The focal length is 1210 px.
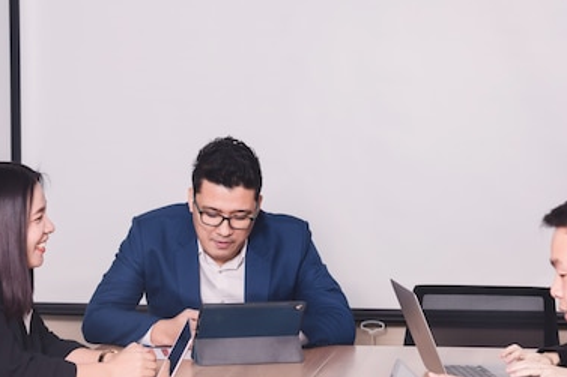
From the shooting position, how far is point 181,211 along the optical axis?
402cm

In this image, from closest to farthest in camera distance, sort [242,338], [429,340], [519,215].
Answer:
[429,340] < [242,338] < [519,215]

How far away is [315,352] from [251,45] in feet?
5.47

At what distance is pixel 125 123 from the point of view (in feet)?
16.6

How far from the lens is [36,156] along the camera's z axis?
16.8ft

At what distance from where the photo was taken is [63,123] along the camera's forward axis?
5092mm

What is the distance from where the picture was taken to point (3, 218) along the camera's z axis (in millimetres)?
3047

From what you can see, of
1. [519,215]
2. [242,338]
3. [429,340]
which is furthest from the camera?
[519,215]

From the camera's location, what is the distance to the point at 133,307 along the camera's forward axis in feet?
12.9

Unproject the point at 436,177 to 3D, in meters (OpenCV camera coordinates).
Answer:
(0.61, -0.04, 4.84)

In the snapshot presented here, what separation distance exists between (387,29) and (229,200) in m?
1.48

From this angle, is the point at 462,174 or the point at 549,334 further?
the point at 462,174

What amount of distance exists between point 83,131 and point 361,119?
3.84 feet

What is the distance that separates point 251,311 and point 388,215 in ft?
5.41

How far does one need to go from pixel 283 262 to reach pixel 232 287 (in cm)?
19

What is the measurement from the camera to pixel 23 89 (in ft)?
16.8

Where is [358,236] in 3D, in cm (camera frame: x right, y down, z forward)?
(30, 19, 487)

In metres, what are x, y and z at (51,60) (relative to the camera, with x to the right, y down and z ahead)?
(-0.98, -0.54, 5.11)

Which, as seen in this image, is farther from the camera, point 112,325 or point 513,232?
point 513,232

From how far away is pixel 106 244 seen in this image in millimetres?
5071

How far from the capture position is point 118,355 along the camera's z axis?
10.5 feet

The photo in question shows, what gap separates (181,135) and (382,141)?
827mm

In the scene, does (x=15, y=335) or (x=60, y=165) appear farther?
(x=60, y=165)
